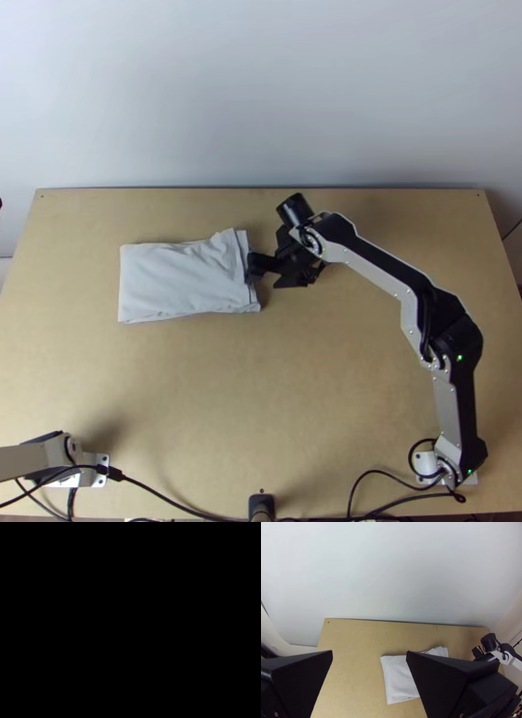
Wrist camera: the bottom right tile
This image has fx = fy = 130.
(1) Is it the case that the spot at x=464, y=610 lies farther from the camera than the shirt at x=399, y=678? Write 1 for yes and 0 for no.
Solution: 1
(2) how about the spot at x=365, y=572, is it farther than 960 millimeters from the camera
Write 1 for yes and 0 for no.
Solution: 0
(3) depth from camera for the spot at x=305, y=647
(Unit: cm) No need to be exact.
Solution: 79 centimeters
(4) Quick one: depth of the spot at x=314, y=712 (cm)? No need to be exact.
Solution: 29 centimeters
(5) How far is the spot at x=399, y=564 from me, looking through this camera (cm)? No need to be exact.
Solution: 41 centimeters
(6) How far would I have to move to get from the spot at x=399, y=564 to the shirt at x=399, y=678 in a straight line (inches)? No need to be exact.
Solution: 17 inches
